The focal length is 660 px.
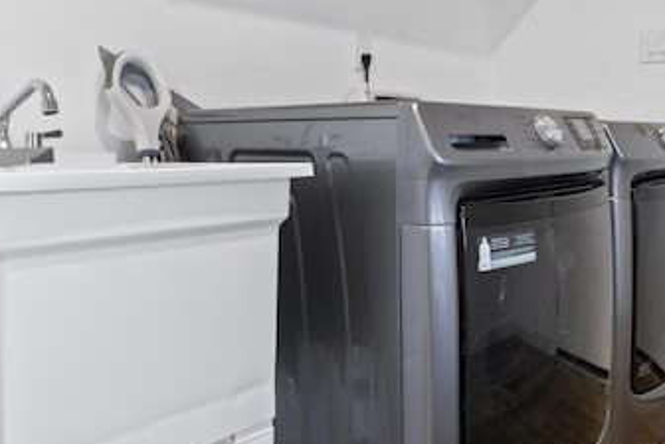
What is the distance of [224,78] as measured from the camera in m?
1.70

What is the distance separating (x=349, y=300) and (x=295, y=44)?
98cm

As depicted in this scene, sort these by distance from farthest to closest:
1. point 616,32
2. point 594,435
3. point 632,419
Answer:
point 616,32, point 632,419, point 594,435

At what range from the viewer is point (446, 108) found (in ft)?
3.31

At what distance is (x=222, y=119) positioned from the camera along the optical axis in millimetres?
1335

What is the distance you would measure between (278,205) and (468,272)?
1.00ft

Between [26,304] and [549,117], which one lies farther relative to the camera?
[549,117]

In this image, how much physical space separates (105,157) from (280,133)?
1.38 feet

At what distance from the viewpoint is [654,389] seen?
1691 millimetres

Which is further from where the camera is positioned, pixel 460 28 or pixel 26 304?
pixel 460 28

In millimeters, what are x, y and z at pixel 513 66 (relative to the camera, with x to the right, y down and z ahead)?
(720, -619, 2530)

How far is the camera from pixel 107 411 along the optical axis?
2.84 ft

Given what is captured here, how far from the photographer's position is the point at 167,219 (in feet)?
2.90

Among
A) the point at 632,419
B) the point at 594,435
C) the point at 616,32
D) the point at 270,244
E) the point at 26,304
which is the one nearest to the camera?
the point at 26,304

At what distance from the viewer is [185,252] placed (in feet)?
3.02

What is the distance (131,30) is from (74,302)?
34.4 inches

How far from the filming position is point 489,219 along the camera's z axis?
3.43ft

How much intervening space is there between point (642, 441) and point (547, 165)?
97 centimetres

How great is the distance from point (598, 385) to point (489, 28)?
1.69 meters

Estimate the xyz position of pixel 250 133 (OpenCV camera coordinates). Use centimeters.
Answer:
(-15, -17, 127)

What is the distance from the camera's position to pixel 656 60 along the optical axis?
2.13 meters

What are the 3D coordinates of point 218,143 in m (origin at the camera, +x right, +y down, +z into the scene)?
(-0.22, -0.16, 1.35)
